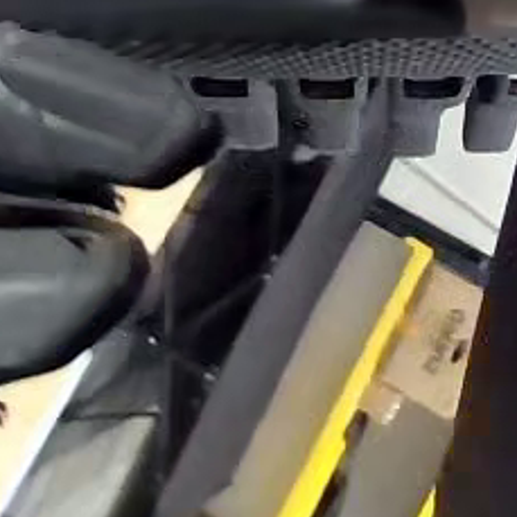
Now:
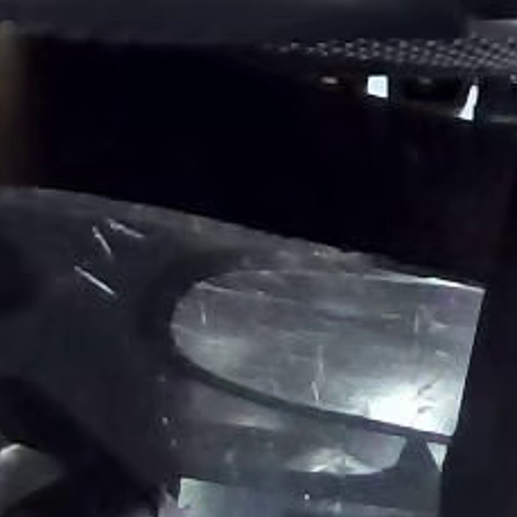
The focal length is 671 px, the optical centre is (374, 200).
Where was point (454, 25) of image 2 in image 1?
on the gripper
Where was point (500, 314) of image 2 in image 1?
on the gripper
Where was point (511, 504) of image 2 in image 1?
on the gripper
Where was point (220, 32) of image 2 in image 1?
on the gripper
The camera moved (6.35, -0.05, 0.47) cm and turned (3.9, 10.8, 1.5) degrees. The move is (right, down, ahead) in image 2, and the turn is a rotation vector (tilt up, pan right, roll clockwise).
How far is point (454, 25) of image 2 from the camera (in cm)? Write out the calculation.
Match in image 1: it moves with the camera, so can't triangulate
Estimated depth ≈ 6.2 cm
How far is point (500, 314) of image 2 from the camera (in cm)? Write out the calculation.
Match in image 1: it moves with the camera, so can't triangulate
Estimated depth ≈ 7.3 cm
